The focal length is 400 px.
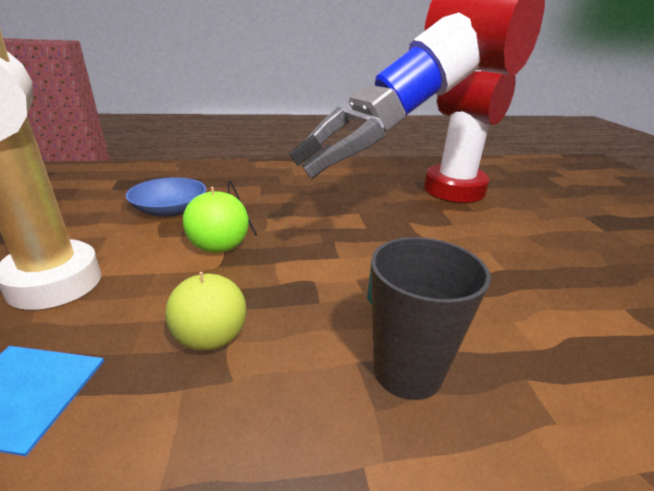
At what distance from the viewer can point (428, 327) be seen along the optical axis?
26.6cm

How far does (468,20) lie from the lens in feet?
1.25

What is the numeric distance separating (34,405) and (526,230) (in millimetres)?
601

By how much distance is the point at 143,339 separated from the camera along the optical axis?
364 mm

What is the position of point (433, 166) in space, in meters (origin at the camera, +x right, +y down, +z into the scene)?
(0.188, -0.138, 0.705)

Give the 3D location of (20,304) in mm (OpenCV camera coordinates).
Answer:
(-294, 57, 386)

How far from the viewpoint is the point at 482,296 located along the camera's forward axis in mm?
265

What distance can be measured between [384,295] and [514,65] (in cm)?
28.7

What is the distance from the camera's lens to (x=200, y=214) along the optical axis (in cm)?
45.5

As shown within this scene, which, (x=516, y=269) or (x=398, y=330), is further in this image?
(x=516, y=269)

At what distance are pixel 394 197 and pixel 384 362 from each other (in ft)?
1.33

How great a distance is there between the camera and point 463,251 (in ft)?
1.01

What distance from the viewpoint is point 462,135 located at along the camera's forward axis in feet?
2.05

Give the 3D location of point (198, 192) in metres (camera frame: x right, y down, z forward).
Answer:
(-0.196, -0.080, 0.614)

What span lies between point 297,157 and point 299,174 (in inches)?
12.59

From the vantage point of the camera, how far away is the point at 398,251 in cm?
32.1

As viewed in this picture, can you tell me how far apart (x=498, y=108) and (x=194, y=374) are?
0.55 m

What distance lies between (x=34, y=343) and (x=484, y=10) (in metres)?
0.51

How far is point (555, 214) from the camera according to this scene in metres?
0.64
